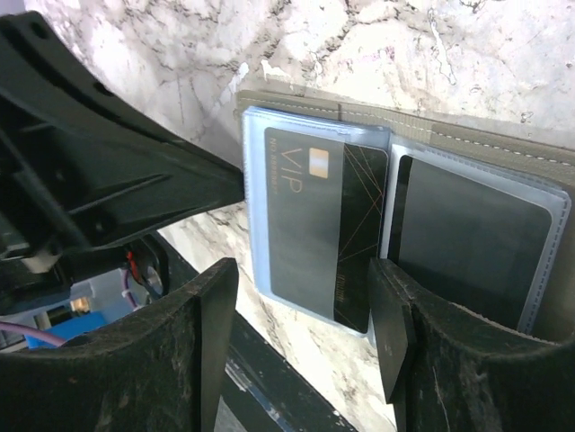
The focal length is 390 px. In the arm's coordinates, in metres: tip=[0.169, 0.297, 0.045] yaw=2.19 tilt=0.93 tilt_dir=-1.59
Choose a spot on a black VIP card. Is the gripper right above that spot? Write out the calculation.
Black VIP card: at (325, 173)
Spot straight below the gripper: (338, 251)
Offset right in the picture ≈ -0.006 m
Offset up in the picture ≈ 0.033 m
Picture right, in the arm's axes = (cos(yaw), sin(yaw)) = (cos(2.19), sin(2.19)) = (-0.580, 0.814)
Picture up, in the arm's axes = (-sin(yaw), cos(yaw)) = (-0.814, -0.580)
Move = offset right · picture right + offset up · picture up = -0.006 · (-0.580, 0.814) + 0.033 · (-0.814, -0.580) = (-0.023, -0.024) m
New position = tip + move = (0.169, 0.297) + (-0.023, -0.024) = (0.146, 0.273) m
Length of the move = √((-0.023)² + (-0.024)²) = 0.033 m
Lined up (within 0.02 m)? 0.033 ≥ 0.02, so no
